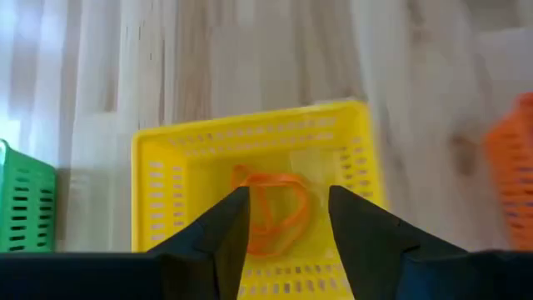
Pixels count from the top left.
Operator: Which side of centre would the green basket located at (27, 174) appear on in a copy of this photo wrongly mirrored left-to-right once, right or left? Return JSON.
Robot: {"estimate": "right"}
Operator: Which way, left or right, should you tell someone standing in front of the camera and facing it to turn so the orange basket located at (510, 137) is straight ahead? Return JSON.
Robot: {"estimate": "left"}
